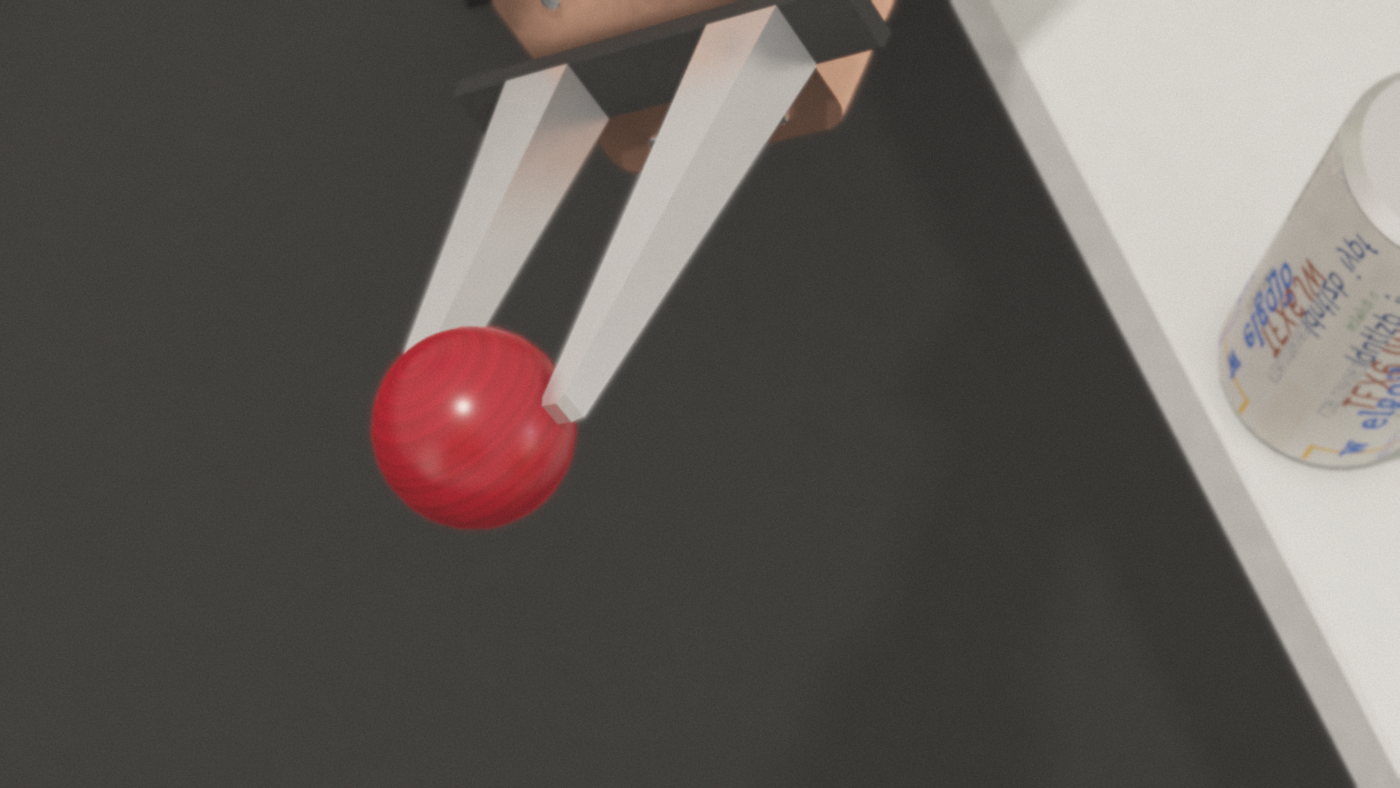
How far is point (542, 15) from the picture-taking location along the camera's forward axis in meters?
0.553

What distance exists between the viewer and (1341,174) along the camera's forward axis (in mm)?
656

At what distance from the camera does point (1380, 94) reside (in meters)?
0.663

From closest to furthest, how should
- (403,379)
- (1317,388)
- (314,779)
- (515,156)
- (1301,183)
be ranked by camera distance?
(403,379) < (515,156) < (1317,388) < (1301,183) < (314,779)

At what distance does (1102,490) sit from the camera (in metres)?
1.421

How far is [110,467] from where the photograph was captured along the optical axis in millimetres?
1363

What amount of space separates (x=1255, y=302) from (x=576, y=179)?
801 millimetres

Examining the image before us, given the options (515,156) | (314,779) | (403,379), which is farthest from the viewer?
(314,779)

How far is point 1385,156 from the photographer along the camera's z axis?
2.145 ft

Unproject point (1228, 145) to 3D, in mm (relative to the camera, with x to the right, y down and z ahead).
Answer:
(171, -80, 800)

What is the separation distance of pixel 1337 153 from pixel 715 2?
212 mm

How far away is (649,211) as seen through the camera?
1.617ft

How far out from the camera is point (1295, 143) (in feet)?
2.636

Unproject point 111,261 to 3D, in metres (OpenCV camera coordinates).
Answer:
(-0.338, -0.076, 1.422)

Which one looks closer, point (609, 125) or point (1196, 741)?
point (609, 125)

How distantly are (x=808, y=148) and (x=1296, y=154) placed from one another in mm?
723

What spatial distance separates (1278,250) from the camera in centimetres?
70.5

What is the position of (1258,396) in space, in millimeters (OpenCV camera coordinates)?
(166, 1, 735)

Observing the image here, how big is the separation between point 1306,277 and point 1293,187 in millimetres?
116

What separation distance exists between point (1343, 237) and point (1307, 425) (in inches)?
3.29

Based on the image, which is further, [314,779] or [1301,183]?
[314,779]

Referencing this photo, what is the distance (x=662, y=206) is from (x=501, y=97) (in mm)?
84
